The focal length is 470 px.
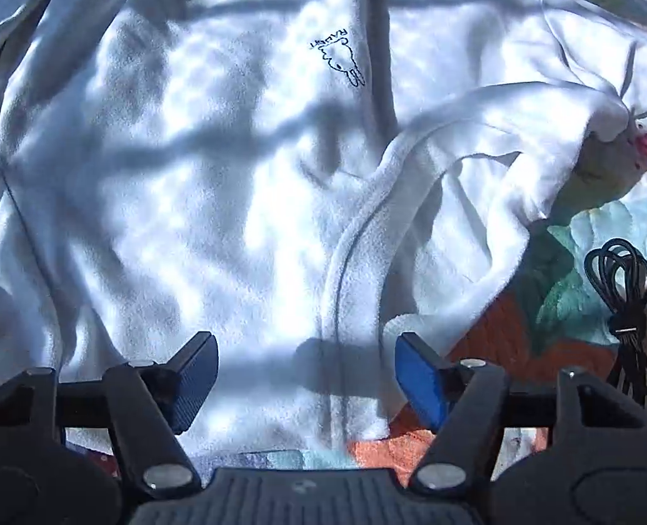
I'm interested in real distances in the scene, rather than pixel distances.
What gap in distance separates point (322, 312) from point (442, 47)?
19.6 centimetres

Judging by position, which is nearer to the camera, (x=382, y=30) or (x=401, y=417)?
(x=401, y=417)

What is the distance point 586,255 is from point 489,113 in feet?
0.328

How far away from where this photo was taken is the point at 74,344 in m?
0.197

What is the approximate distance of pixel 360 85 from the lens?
0.835 feet

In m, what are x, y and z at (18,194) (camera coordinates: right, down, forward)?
(-0.170, -0.036, 0.220)

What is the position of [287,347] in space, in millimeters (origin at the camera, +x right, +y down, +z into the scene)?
(-16, 38, 206)

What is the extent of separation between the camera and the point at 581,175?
0.264 metres

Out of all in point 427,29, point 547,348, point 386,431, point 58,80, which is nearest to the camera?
point 386,431

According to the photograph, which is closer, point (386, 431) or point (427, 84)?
point (386, 431)

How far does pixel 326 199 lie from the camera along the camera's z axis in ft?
0.767

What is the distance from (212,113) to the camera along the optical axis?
0.246 meters

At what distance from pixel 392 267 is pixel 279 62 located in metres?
0.143

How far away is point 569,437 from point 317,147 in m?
0.203

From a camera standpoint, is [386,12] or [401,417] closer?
[401,417]

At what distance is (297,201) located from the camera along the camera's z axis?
232 mm

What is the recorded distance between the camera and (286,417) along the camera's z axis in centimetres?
19.4

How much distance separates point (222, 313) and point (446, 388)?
0.423 ft

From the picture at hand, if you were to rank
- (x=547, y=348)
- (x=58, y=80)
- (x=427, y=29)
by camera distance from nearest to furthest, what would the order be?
(x=547, y=348)
(x=58, y=80)
(x=427, y=29)

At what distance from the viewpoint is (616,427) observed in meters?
0.071

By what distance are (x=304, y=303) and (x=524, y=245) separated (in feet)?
0.380

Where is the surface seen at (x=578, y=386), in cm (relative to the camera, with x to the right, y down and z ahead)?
(5.2, 2.6, 8.3)

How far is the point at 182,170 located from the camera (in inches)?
9.20
